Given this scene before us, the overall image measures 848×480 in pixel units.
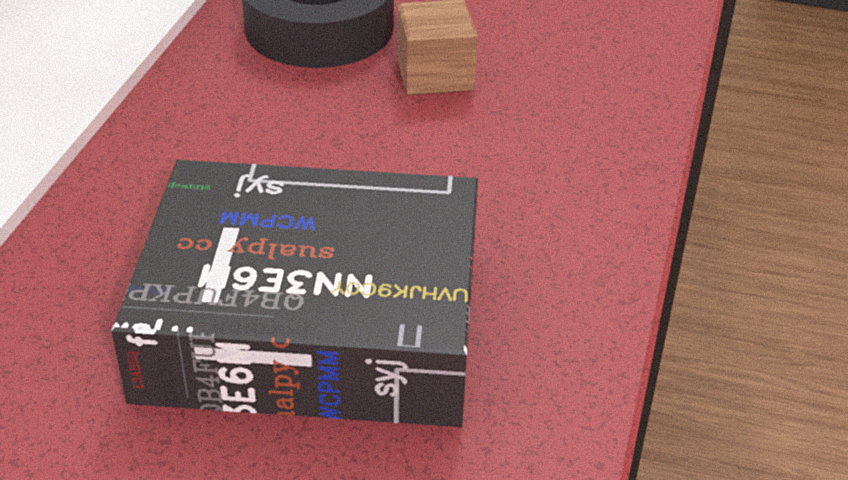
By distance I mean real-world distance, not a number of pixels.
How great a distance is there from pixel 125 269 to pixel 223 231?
1.85 inches

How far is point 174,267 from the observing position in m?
0.326

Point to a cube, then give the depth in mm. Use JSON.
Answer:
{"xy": [436, 47], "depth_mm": 428}

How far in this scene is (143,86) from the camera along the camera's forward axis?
0.442 meters

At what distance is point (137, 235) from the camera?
37.9 centimetres

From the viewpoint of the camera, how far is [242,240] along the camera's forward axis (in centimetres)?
33.4

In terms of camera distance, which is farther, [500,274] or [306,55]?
[306,55]

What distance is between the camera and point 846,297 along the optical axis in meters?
1.738

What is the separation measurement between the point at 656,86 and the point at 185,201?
0.618ft

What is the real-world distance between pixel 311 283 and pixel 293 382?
2.6cm

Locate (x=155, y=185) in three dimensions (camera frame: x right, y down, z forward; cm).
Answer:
(-8.7, -1.8, 39.8)

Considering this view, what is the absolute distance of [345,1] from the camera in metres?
0.453

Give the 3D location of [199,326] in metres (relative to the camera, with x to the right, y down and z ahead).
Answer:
(-0.056, 0.022, 0.309)

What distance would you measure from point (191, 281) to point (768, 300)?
151.3cm

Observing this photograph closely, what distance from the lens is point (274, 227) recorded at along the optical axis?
0.339 m

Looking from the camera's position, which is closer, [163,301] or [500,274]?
[163,301]

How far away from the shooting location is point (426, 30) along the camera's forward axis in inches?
16.83

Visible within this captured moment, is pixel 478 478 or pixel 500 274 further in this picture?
pixel 500 274
